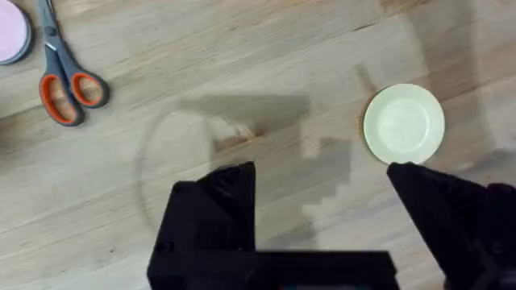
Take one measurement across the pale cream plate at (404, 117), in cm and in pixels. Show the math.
Real size ≈ 11.5 cm
Opposite edges: (363, 124), (444, 122)
Size in pixels = √((444 - 363)² + (124 - 122)²) = 81 px
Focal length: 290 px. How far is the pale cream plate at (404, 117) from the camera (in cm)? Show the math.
Distance = focal length · real size / size in pixels = 290 · 11.5 / 81 = 41.2 cm
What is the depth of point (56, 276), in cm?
39.2
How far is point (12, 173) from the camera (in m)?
0.38
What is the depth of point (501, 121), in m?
0.42
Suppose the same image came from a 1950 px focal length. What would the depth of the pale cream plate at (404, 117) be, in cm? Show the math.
Distance = focal length · real size / size in pixels = 1950 · 11.5 / 81 = 276.9 cm
